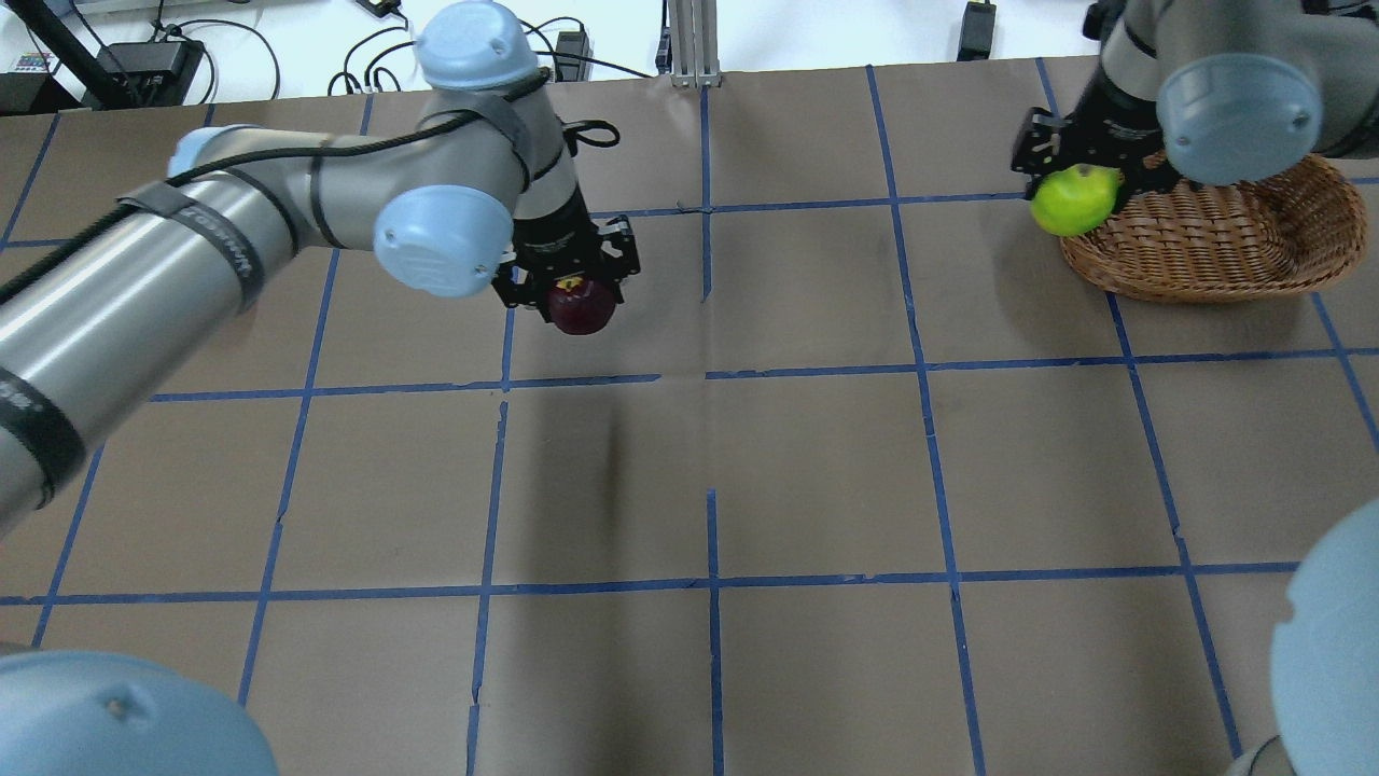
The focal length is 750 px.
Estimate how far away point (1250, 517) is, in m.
0.785
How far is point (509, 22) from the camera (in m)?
0.495
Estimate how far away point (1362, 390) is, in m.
0.834
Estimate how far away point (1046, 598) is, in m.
0.763
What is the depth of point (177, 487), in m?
0.864
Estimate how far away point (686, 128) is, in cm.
103.9
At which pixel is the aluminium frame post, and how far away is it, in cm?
(694, 24), 97.4 cm
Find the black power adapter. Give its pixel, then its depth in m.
(978, 24), 1.169 m
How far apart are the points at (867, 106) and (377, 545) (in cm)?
83.8
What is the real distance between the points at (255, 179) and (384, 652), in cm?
51.1
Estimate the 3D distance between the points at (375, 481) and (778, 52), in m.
0.880
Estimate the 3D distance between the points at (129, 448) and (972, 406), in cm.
98.5
